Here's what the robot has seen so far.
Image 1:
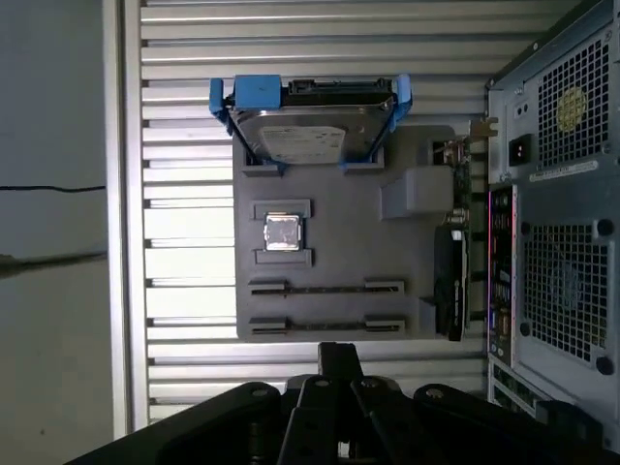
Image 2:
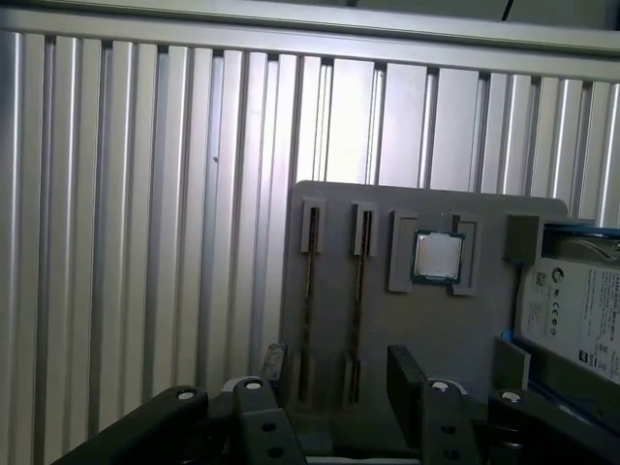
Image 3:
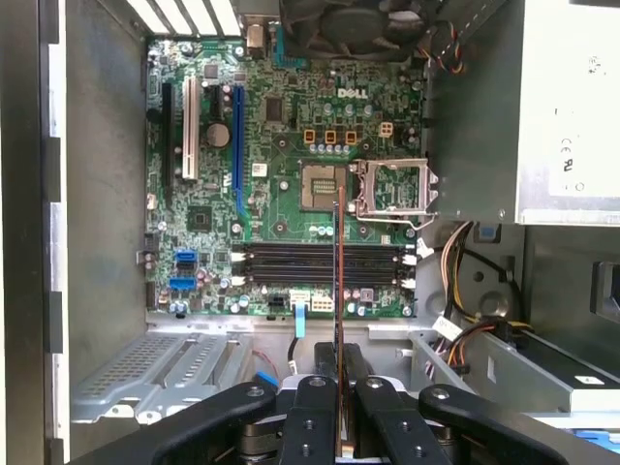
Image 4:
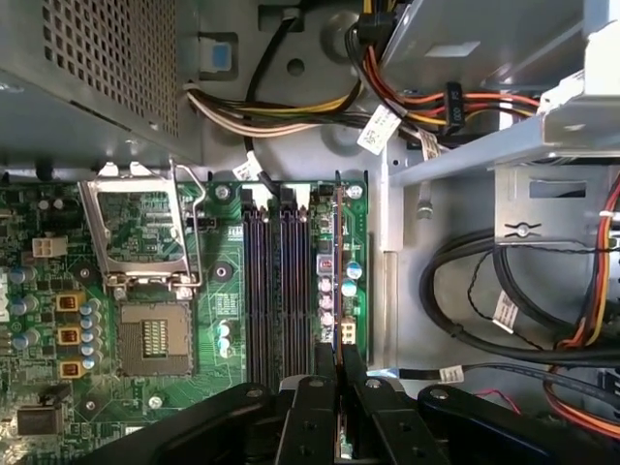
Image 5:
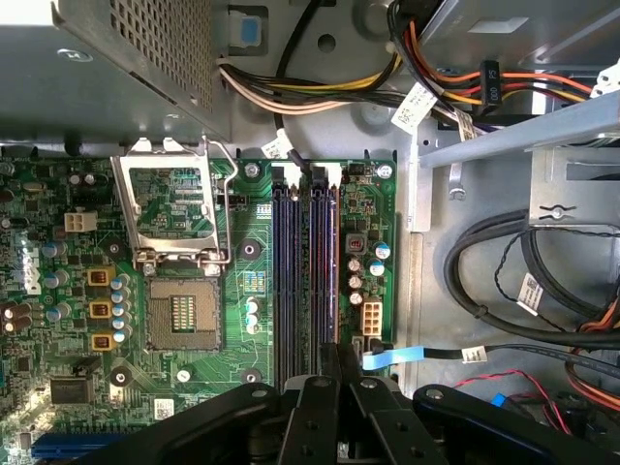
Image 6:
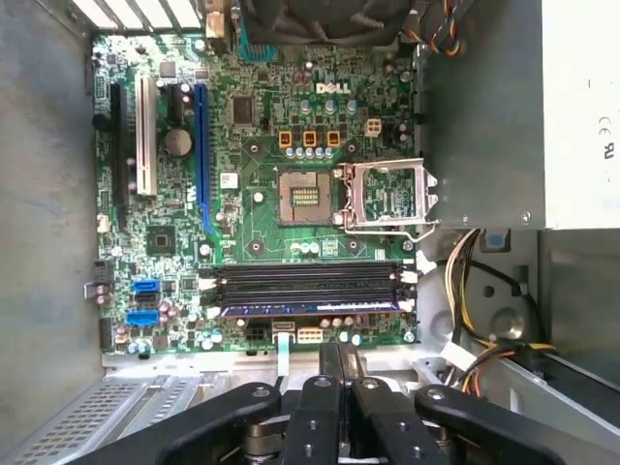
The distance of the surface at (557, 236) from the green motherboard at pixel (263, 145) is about 23.9 cm.
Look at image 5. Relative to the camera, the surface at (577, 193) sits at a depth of 16.9 cm.
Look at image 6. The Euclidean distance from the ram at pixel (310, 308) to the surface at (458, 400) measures 17.9 cm.
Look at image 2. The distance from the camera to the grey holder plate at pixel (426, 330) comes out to 28.5 cm.
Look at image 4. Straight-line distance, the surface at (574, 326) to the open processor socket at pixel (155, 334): 21.6 cm.
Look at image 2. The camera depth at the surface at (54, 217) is 27.9 cm.
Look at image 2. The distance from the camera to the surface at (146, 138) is 27.8 cm.
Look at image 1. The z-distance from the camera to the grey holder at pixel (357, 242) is 37.0 cm.
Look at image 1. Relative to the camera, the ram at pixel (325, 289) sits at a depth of 36.8 cm.
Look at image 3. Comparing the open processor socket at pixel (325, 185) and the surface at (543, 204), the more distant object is the open processor socket at pixel (325, 185).
